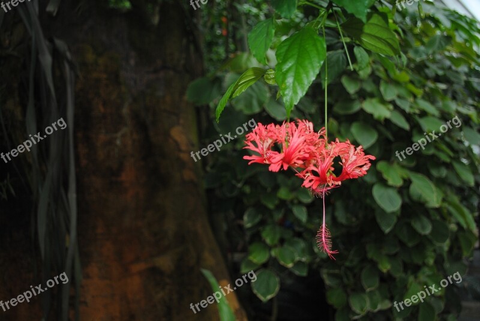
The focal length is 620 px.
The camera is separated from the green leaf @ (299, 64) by 35 centimetres.
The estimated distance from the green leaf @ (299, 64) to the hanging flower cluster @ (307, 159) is 6 centimetres.
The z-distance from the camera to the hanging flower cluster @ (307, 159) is 36 centimetres.
